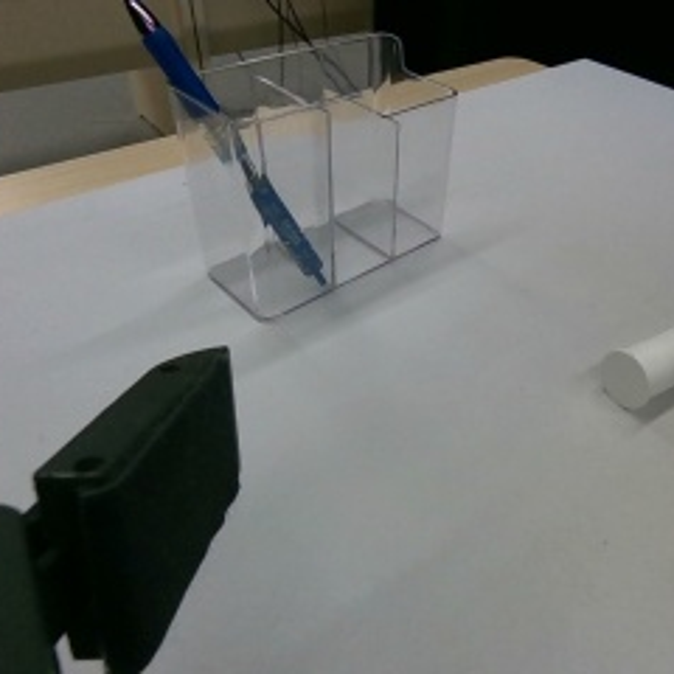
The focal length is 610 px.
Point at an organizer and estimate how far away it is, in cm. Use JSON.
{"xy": [332, 124], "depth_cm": 25.9}
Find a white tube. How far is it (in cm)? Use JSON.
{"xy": [652, 366], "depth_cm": 25.5}
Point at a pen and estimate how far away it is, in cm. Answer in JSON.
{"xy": [158, 43], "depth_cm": 24.7}
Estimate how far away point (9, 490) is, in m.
0.220
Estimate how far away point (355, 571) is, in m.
0.205
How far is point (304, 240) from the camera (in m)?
0.285
